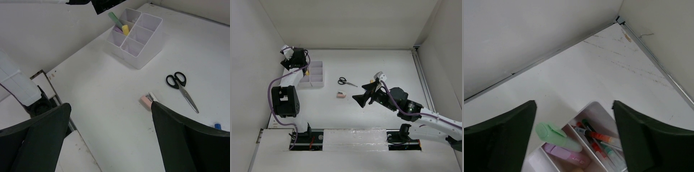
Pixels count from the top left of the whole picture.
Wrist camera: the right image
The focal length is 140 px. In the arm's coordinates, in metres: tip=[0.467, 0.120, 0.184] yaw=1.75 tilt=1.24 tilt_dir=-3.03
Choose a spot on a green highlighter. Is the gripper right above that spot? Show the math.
Green highlighter: pixel (558, 137)
Going straight down, the gripper lands at: (563, 121)
Gap right in the image: about -0.013 m
Gap up in the image: about -0.034 m
Image right, in the arm's axes = (cos(yaw), sin(yaw)) = (cos(1.75), sin(1.75)) = (-0.178, 0.984)
Image up, in the arm's axes = (-sin(yaw), cos(yaw)) = (-0.984, -0.178)
Move = gap right * image right + gap up * image up = -0.013 * (-0.178, 0.984) + (-0.034) * (-0.984, -0.178) = (0.036, -0.007) m
Goal = tip + move = (0.467, 0.120) + (0.036, -0.007) = (0.503, 0.113) m
Length of the move = sqrt(0.036^2 + (-0.007)^2) = 0.037 m
Lined up (within 0.02 m)? 0.037 >= 0.02, so no
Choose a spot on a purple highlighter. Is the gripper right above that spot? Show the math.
Purple highlighter: pixel (563, 152)
Going straight down, the gripper lands at: (563, 121)
Gap right in the image: about -0.004 m
Gap up in the image: about -0.055 m
Image right, in the arm's axes = (cos(yaw), sin(yaw)) = (cos(1.75), sin(1.75)) = (-0.178, 0.984)
Image up, in the arm's axes = (-sin(yaw), cos(yaw)) = (-0.984, -0.178)
Move = gap right * image right + gap up * image up = -0.004 * (-0.178, 0.984) + (-0.055) * (-0.984, -0.178) = (0.055, 0.006) m
Goal = tip + move = (0.467, 0.120) + (0.055, 0.006) = (0.522, 0.126) m
Length of the move = sqrt(0.055^2 + 0.006^2) = 0.055 m
Lined up (within 0.02 m)? 0.055 >= 0.02, so no
